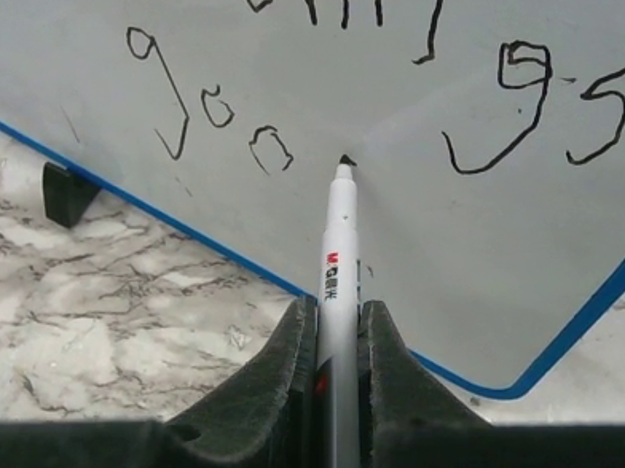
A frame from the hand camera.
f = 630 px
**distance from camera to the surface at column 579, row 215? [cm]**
15.4

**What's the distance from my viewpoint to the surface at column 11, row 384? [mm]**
278

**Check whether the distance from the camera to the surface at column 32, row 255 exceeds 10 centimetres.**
yes

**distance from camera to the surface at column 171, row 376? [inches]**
10.8

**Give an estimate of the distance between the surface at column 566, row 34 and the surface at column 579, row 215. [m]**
0.050

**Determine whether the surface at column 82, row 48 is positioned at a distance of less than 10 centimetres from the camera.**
no

